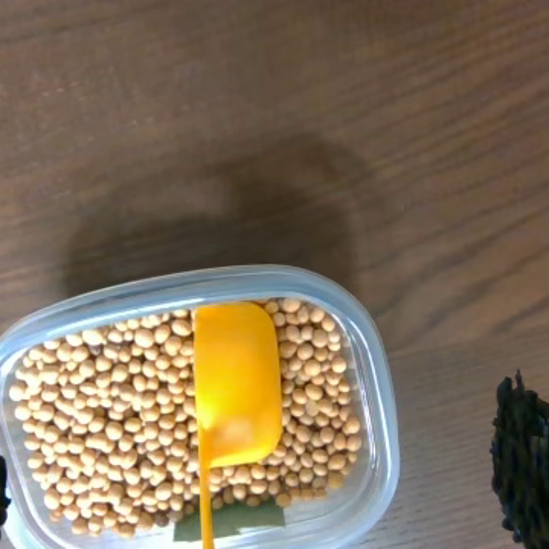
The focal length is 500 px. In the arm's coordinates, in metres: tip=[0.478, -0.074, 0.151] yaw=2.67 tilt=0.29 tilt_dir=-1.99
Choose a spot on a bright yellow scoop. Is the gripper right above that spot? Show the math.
Bright yellow scoop: at (235, 345)
Going straight down, the gripper lands at: (234, 328)
Gap right in the image ≈ 0.000 m
Gap up in the image ≈ -0.005 m
Image right, in the arm's axes = (cos(yaw), sin(yaw)) = (cos(2.67), sin(2.67)) = (-0.891, 0.454)
Image up, in the arm's axes = (-sin(yaw), cos(yaw)) = (-0.454, -0.891)
Move = gap right × image right + gap up × image up = 0.000 × (-0.891, 0.454) + (-0.005) × (-0.454, -0.891) = (0.002, 0.004) m
Target = tip + move = (0.478, -0.074) + (0.002, 0.004) = (0.480, -0.070) m
Length of the move = √(0.002² + 0.004²) = 0.004 m
Lined up (within 0.02 m)? 0.004 < 0.02, so yes
